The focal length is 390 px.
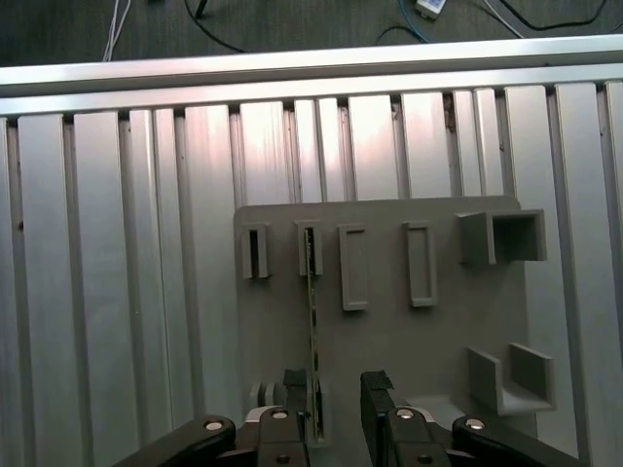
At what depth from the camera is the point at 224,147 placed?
280 mm

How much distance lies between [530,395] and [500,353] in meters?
0.034

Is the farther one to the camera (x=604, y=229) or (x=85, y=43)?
(x=85, y=43)

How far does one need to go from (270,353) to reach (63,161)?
0.662 feet

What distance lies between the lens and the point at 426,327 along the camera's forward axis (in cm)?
27.2

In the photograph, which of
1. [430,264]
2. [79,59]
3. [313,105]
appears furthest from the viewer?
[79,59]

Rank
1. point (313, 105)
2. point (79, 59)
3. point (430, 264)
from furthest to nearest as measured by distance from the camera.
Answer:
point (79, 59) > point (313, 105) > point (430, 264)

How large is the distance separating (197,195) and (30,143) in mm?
126

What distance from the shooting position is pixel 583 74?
290mm

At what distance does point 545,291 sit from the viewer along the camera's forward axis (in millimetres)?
283

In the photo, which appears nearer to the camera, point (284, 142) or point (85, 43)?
point (284, 142)

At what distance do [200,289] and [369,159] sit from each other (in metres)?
0.154

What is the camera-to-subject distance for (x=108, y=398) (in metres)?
0.269

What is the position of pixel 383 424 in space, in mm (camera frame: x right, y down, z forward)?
(22, 56, 115)

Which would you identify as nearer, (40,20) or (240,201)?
(240,201)

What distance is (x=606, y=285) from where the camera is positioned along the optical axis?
0.285m

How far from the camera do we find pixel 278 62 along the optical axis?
0.281 metres

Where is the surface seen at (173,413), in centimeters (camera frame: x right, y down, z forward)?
(-9.6, 12.3, 27.1)

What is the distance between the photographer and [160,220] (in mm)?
277

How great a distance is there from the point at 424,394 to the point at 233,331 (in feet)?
0.467

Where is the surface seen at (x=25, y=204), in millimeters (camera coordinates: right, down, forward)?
(-203, -25, 273)

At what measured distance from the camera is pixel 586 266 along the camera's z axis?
28.5 centimetres

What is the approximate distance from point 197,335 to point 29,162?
0.173 m
